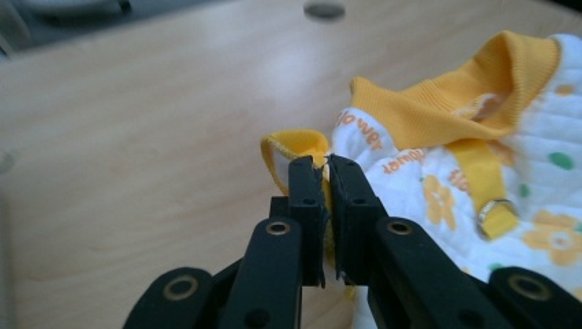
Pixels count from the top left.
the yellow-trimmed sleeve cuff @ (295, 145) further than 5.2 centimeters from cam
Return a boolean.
True

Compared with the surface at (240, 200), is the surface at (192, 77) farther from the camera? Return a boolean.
True

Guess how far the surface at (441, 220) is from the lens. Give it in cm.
13.0 centimeters

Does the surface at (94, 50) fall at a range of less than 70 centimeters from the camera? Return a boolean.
True

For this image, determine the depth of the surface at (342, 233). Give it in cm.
7.7 centimeters

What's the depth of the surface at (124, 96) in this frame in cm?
25.2 centimeters

